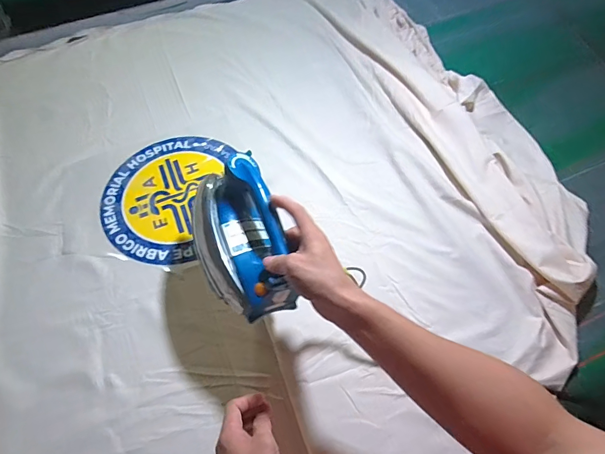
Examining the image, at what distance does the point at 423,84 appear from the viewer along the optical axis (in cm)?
81.0

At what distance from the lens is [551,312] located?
0.592 meters

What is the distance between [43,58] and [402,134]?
0.915 meters

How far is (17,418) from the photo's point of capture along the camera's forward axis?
547 millimetres

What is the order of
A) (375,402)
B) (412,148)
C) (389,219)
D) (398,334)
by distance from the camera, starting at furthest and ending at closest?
(412,148) > (389,219) > (375,402) > (398,334)

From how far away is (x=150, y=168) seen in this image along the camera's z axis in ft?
2.591

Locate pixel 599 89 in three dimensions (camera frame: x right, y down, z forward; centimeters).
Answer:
(75.8, -35.1, 99.5)

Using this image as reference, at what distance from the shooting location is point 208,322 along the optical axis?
618mm

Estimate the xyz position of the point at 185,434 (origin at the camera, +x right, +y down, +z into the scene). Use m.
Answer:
(-0.163, 0.288, 0.535)

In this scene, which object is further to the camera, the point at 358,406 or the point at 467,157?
the point at 467,157

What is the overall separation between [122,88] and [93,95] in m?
0.068

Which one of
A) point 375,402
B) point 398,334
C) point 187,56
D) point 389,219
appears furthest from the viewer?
point 187,56

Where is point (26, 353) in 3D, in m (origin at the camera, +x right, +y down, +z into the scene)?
(-0.432, 0.198, 0.601)

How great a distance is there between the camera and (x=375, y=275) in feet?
2.140

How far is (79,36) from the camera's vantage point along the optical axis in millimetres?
1037

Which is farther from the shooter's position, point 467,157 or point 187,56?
point 187,56

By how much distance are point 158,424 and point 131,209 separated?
0.386m

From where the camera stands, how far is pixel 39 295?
652 millimetres

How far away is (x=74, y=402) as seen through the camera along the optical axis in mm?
559

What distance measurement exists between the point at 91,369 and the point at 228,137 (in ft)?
1.661

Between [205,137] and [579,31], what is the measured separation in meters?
0.976

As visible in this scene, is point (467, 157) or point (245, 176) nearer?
point (245, 176)

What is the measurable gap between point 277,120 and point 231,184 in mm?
377
